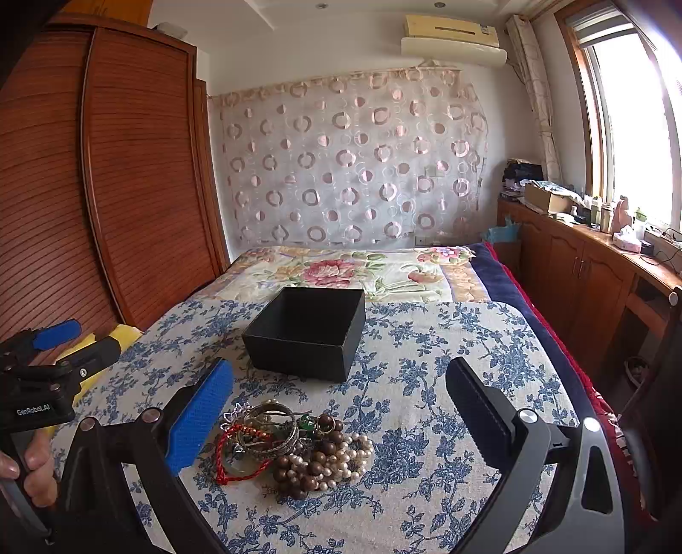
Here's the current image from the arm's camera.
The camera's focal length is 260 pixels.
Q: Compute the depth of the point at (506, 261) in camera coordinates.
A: around 5.2 ft
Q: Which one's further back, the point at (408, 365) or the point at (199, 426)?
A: the point at (408, 365)
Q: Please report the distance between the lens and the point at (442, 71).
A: around 4.8 ft
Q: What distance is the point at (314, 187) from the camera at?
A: around 6.8 ft
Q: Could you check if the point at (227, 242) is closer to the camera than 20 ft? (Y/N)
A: Y
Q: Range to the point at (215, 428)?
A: around 0.8 ft
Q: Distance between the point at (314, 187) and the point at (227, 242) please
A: around 3.3 ft
